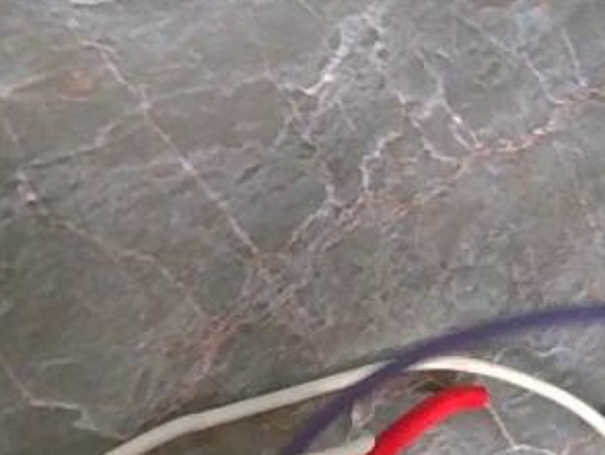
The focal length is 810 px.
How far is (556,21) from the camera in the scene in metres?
0.118

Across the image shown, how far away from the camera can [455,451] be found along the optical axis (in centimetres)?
11.0

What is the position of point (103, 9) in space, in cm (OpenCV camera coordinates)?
(-2.3, -2.5, 9.2)

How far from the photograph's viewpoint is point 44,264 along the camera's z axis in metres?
0.088

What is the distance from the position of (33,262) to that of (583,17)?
0.083 metres

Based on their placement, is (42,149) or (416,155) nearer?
(42,149)

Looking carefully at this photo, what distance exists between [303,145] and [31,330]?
0.040 metres

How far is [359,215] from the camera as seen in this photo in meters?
0.105

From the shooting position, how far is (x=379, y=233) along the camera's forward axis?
0.106 metres

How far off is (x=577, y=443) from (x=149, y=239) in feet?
0.224

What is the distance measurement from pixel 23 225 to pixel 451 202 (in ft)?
0.182

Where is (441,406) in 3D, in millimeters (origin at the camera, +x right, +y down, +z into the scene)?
(18, 23, 108)

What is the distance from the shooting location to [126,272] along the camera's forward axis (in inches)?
3.62

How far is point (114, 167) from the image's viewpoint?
9.2 centimetres

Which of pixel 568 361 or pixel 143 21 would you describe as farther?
pixel 568 361

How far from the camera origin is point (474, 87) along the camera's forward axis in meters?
0.112

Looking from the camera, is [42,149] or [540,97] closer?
[42,149]
